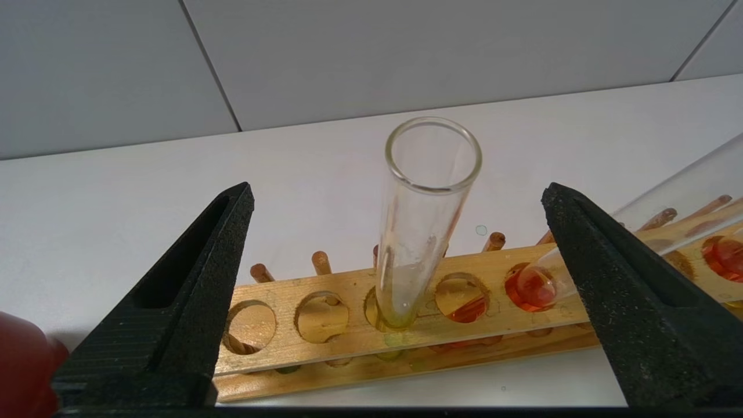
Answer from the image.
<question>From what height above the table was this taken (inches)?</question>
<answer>9.6 inches</answer>
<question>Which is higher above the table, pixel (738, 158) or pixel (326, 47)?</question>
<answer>pixel (738, 158)</answer>
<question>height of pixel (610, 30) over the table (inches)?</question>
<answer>2.5 inches</answer>
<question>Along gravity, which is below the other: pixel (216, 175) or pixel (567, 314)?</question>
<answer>pixel (216, 175)</answer>
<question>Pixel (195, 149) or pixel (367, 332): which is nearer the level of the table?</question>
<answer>pixel (195, 149)</answer>
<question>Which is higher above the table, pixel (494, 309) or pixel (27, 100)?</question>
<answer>pixel (494, 309)</answer>
